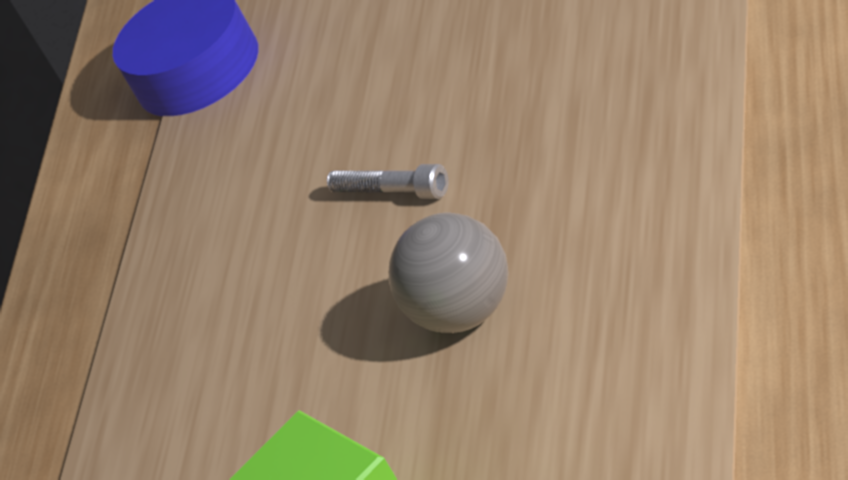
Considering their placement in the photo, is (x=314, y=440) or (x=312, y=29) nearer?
(x=314, y=440)

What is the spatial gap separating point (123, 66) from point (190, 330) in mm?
145

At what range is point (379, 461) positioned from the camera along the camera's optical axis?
73.4 centimetres

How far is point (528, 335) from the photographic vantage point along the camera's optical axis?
814 millimetres

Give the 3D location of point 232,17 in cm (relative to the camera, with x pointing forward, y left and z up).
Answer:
(97.7, 7.6, 8.8)

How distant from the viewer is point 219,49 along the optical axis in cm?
97.2

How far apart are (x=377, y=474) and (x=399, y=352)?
0.104m

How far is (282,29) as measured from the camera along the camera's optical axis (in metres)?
0.999

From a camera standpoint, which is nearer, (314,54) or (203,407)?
(203,407)

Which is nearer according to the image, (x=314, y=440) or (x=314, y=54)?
(x=314, y=440)

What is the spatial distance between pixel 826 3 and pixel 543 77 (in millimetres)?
106

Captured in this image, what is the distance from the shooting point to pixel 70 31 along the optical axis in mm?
2839

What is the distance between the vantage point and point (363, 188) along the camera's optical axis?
2.934 ft

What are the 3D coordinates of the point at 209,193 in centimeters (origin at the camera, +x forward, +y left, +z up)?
(93.9, 8.1, 1.8)

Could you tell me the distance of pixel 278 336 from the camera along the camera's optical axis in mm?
863

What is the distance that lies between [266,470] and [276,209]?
0.610 feet

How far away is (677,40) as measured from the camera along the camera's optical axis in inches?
35.26
